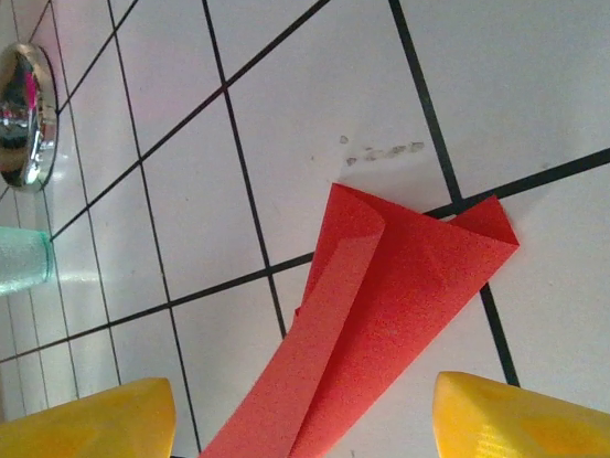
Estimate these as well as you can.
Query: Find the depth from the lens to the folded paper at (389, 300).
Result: It's 0.151m away.
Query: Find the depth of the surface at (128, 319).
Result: It's 0.320m away.
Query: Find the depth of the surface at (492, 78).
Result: It's 0.141m away.
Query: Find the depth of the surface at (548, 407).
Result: It's 0.072m away.
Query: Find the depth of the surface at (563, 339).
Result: It's 0.131m away.
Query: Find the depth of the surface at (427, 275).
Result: It's 0.147m away.
